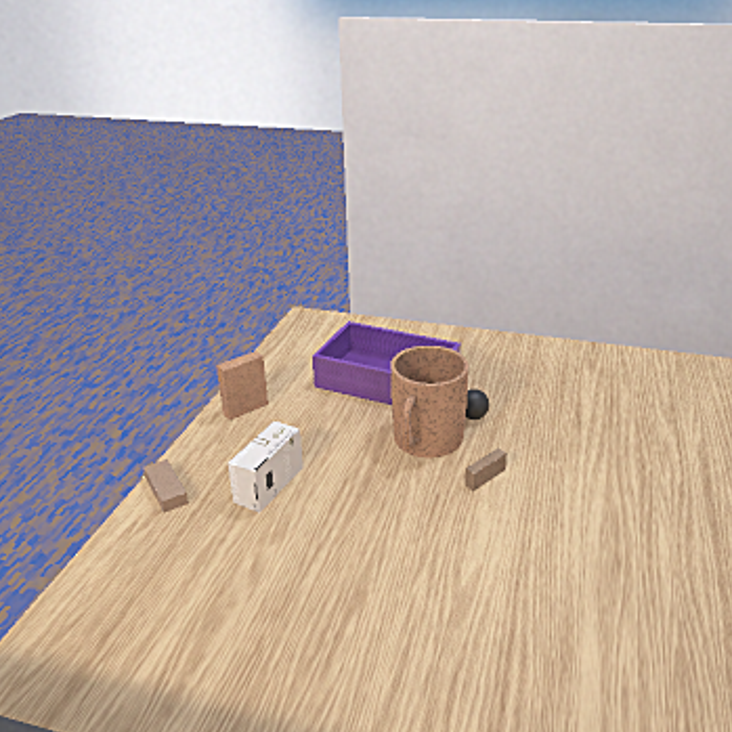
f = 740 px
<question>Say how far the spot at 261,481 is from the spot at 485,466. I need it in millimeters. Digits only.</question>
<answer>249</answer>
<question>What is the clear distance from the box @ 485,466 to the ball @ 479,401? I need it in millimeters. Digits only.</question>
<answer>80</answer>
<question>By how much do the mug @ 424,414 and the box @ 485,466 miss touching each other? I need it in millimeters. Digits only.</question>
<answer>50</answer>
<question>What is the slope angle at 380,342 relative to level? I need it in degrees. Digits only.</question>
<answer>89</answer>
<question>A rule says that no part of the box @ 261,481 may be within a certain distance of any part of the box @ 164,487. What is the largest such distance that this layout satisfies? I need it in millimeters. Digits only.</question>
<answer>50</answer>
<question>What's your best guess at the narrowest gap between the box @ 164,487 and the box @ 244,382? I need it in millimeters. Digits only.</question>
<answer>112</answer>
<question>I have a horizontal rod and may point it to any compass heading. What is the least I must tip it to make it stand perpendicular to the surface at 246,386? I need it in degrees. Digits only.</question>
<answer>0</answer>
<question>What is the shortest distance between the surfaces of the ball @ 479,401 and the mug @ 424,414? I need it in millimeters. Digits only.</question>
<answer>8</answer>
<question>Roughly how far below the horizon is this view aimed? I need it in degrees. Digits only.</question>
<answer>31</answer>
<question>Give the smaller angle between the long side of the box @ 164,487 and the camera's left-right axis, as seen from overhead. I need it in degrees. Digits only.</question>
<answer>59</answer>
